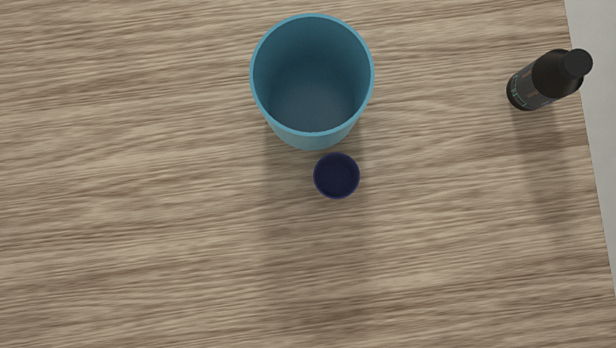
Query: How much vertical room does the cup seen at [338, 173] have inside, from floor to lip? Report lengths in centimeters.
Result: 3.6
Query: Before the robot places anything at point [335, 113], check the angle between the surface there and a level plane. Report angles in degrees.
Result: 0
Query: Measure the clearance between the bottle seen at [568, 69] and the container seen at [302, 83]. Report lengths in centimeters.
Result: 19.0
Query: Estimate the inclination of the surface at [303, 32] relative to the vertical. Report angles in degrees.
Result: 1
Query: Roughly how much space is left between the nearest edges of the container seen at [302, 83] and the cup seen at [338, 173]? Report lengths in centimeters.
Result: 1.0
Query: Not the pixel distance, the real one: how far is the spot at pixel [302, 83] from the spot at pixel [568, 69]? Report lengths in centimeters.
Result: 30.5
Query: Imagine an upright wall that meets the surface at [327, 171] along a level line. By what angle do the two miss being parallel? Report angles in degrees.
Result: 90
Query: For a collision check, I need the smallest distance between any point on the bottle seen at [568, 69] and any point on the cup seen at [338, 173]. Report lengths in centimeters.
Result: 21.8
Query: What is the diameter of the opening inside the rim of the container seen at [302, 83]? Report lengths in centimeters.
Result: 11.8
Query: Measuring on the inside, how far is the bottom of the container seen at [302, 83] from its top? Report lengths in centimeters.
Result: 14.5
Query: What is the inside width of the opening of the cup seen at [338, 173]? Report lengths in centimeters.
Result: 5.2
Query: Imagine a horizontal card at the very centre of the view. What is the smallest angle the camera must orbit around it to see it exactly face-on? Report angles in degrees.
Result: 4
